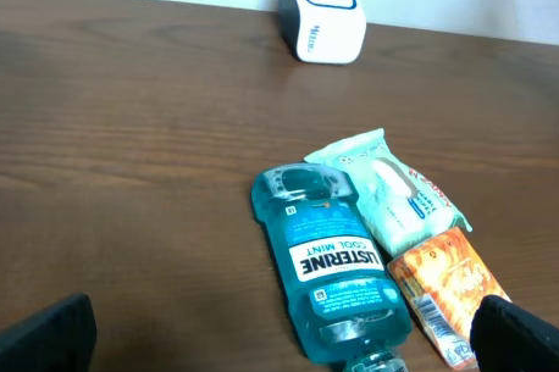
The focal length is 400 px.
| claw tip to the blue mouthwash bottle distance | 0.127 metres. |
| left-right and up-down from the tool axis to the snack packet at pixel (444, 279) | Right: 0.099 metres, then down: 0.087 metres. |
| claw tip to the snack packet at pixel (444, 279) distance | 0.175 metres. |
